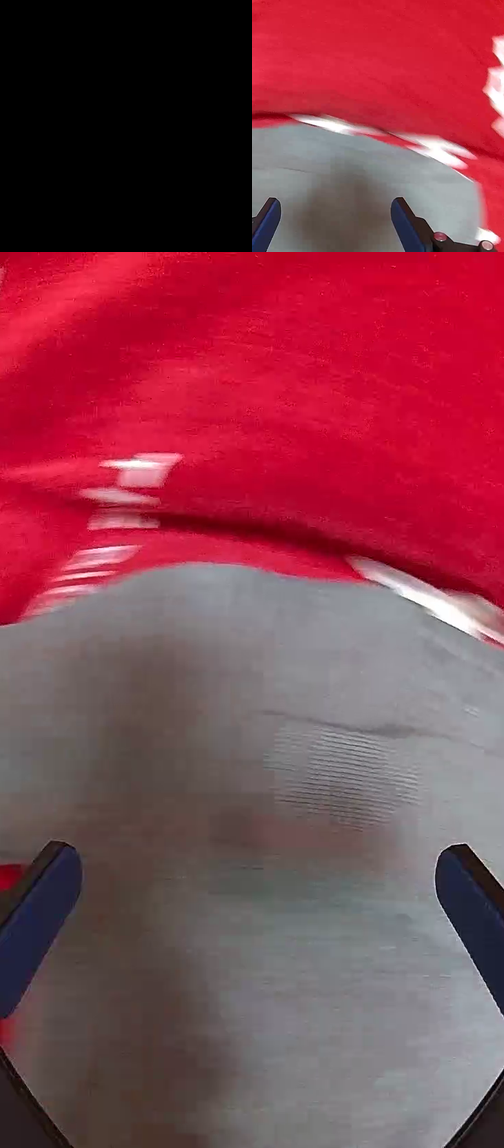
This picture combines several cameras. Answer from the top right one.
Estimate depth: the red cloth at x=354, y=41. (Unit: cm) about 25.5 centimeters
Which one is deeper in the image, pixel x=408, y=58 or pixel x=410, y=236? pixel x=408, y=58
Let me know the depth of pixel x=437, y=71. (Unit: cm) about 26.5 centimeters
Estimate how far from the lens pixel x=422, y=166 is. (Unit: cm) about 26.5 centimeters
